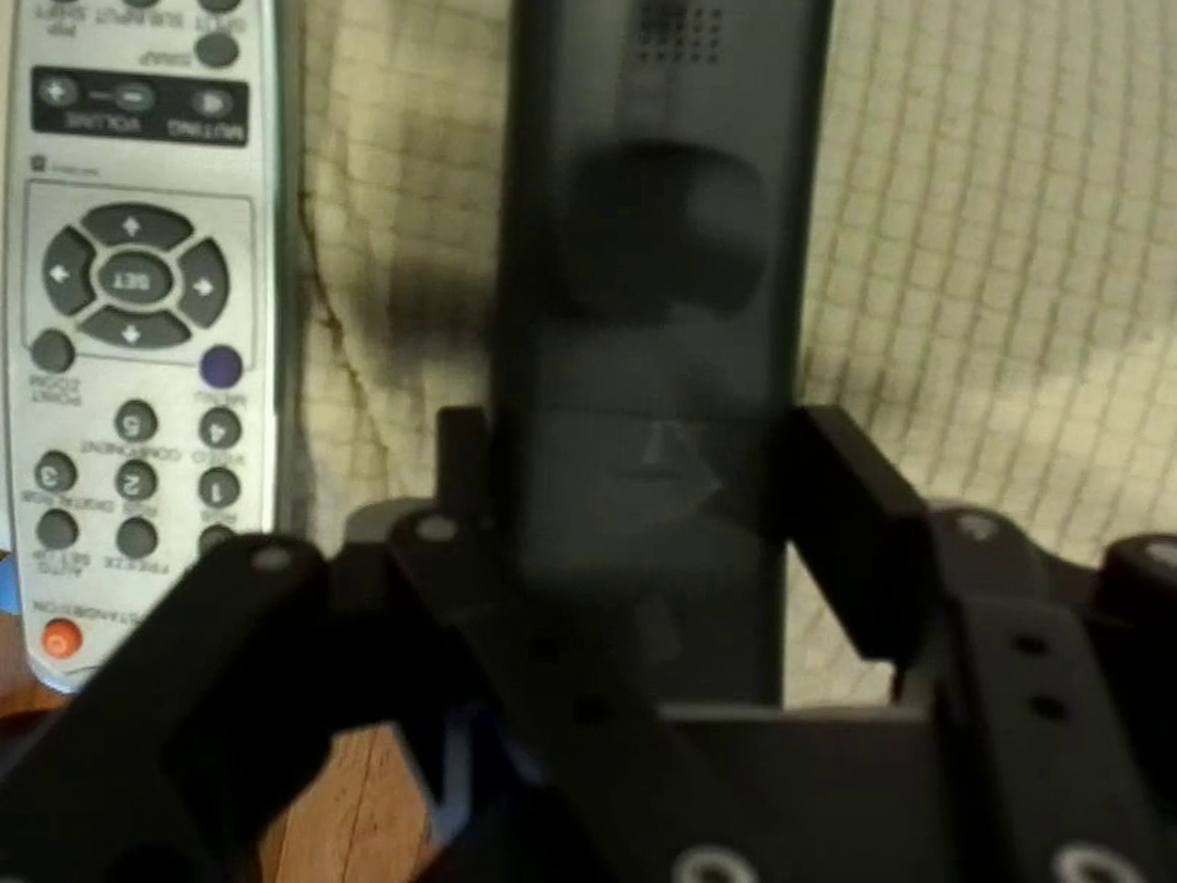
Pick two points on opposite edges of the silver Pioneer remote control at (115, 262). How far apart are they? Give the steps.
Real span ≈ 4.8 cm
Opposite edges: (6, 262), (294, 262)
Span in pixels = 294 - 6 = 288 px
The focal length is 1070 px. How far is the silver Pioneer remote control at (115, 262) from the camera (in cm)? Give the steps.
Depth = focal length · real span / span in pixels = 1070 · 4.8 / 288 = 17.8 cm
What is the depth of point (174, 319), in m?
0.177
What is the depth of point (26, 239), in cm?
17.8
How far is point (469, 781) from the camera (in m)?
0.102
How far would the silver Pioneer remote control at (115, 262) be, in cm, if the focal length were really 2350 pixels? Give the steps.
Depth = focal length · real span / span in pixels = 2350 · 4.8 / 288 = 39.2 cm
